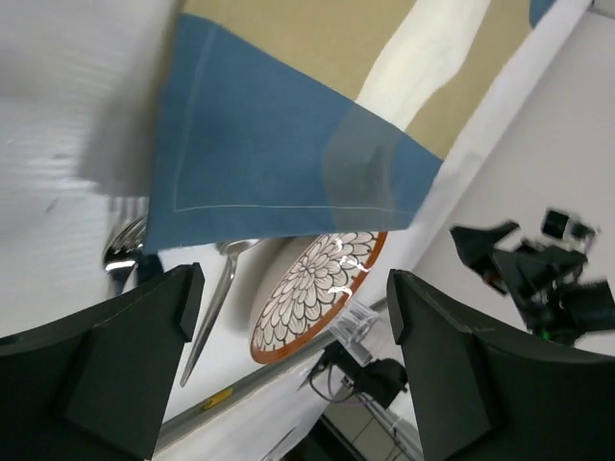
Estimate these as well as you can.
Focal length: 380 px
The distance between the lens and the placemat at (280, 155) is 0.263 m.
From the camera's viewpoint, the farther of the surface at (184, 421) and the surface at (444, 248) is the surface at (444, 248).
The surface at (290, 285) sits 0.399 m from the camera.
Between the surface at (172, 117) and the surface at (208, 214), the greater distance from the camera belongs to the surface at (208, 214).
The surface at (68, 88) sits 0.143 m from the camera.
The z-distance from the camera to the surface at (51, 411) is 0.069 m.
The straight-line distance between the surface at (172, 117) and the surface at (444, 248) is 0.854 m.
